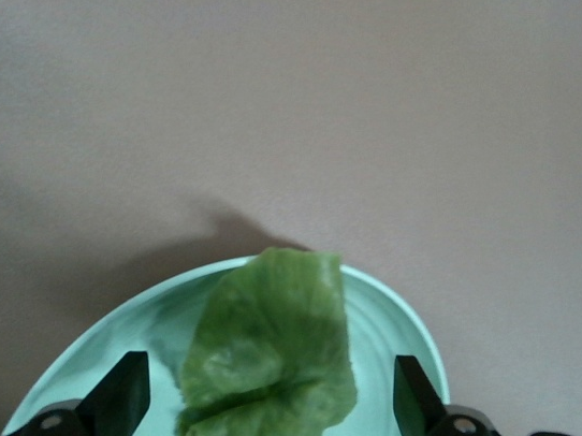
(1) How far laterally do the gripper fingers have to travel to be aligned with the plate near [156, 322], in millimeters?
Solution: Left: 45 mm
